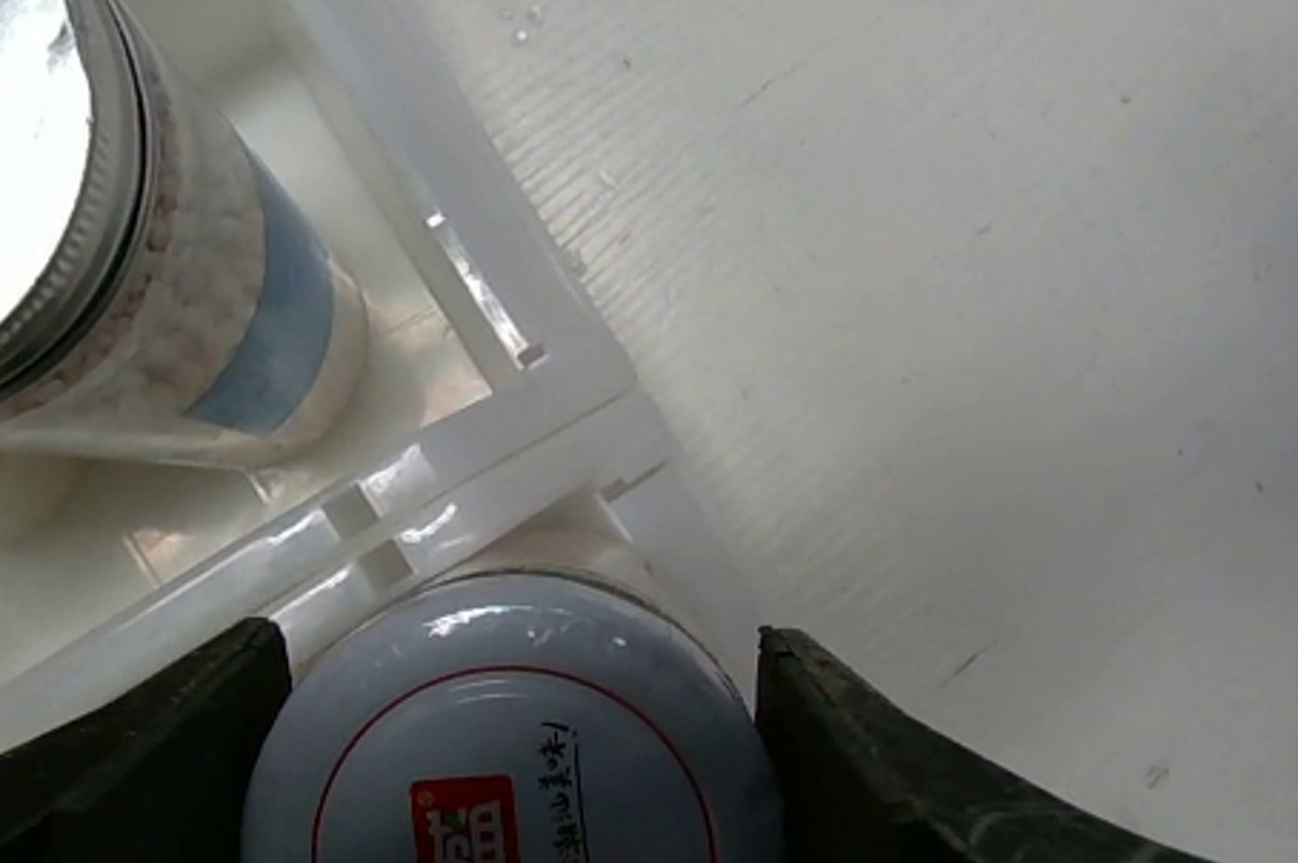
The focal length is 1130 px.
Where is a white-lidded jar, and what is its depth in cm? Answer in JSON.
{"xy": [516, 858], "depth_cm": 11.1}
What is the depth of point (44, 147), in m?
0.104
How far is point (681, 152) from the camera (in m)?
0.256
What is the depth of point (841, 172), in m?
0.257
